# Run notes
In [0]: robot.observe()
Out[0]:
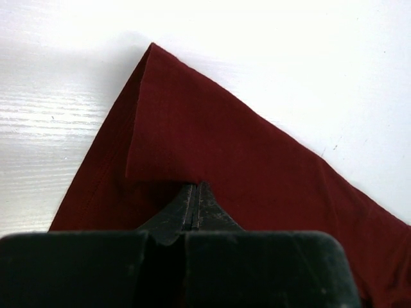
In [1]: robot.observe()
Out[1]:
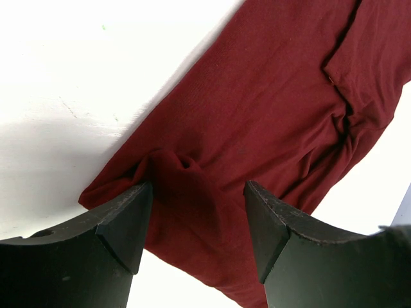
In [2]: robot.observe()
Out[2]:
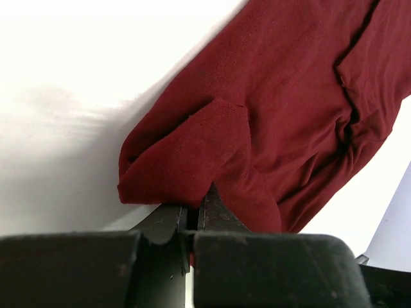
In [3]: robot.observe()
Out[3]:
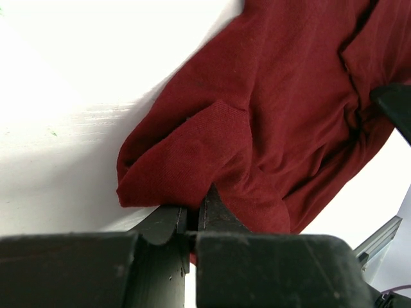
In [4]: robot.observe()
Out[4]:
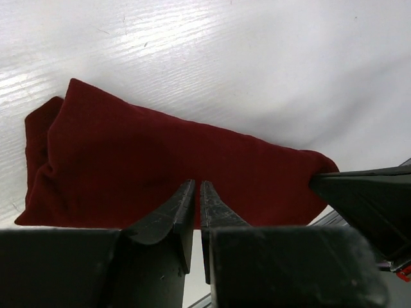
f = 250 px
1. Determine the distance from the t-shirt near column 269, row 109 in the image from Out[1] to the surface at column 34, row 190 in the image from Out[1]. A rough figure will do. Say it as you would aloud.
One hundred sixty millimetres
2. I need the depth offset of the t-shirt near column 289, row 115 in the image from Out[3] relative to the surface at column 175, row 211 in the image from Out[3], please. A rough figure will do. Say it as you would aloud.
Eighty-five millimetres
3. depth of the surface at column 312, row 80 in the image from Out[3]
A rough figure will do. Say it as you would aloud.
One hundred eighty-five millimetres
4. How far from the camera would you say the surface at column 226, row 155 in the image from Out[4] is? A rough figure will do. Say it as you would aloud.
Two hundred nine millimetres
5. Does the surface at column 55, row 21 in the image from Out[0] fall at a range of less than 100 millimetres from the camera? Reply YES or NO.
NO
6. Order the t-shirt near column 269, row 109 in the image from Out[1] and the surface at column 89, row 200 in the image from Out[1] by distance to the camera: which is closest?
The surface at column 89, row 200 in the image from Out[1]
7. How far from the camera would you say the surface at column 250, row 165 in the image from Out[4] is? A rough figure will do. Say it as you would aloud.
Two hundred seventeen millimetres
